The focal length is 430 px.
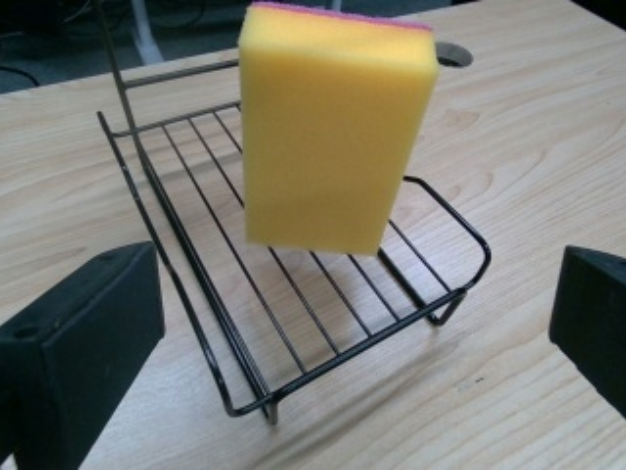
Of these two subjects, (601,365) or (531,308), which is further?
(531,308)

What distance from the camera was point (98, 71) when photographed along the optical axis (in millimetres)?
1465

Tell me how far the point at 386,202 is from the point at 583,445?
0.521 feet

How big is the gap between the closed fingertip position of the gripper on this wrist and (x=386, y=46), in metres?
0.08

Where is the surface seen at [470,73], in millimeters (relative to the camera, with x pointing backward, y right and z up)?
(-415, 154, 158)

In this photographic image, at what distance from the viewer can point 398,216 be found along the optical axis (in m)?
0.29

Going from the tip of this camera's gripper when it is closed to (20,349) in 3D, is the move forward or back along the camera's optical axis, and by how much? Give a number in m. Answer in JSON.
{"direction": "back", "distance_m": 0.056}

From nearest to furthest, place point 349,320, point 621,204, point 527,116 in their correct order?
point 349,320 < point 621,204 < point 527,116

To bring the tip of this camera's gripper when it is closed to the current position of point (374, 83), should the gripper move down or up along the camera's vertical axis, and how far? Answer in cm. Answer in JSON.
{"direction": "up", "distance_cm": 6.0}

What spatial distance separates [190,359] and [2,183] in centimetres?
18.1

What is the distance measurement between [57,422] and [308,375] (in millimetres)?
122

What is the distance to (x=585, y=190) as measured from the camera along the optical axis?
12.85 inches

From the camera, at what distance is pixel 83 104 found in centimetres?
33.3

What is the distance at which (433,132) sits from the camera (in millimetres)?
352

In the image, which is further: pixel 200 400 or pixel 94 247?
pixel 94 247

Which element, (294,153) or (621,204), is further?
(621,204)

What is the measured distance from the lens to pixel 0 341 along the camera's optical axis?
5.7 cm

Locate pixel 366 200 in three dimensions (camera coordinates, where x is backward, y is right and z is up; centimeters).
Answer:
(-19.1, 2.4, 1.5)

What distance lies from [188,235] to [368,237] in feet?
0.39

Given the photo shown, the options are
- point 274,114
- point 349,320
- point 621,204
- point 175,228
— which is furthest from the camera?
point 621,204

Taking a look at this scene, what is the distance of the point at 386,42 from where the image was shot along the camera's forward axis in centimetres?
14.8

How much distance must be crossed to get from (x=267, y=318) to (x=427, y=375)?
0.09 meters

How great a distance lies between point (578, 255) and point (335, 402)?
157mm

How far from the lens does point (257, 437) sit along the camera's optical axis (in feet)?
0.65

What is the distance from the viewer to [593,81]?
0.43 m

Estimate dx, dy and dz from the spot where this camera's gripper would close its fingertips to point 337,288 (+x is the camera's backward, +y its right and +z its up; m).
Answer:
(-0.138, 0.005, -0.024)

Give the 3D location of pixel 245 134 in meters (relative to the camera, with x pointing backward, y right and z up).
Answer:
(-0.168, -0.027, 0.040)
